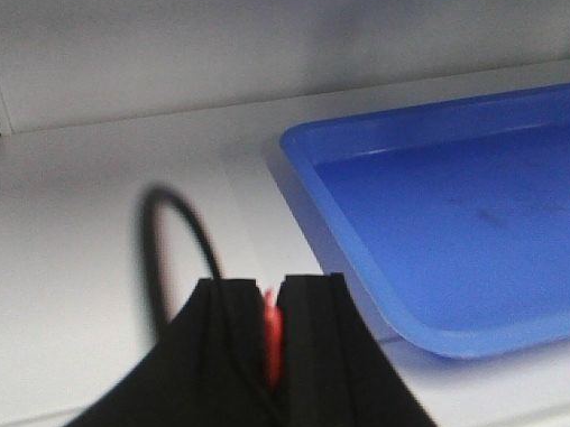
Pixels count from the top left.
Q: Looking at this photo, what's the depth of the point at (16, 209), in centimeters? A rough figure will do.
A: 42
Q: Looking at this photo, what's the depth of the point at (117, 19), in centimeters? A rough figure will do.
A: 51
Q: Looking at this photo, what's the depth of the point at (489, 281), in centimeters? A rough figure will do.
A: 34
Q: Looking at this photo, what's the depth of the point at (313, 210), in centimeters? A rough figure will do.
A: 41
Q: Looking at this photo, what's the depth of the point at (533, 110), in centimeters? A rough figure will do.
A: 51
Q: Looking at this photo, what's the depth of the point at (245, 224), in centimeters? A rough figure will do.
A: 40
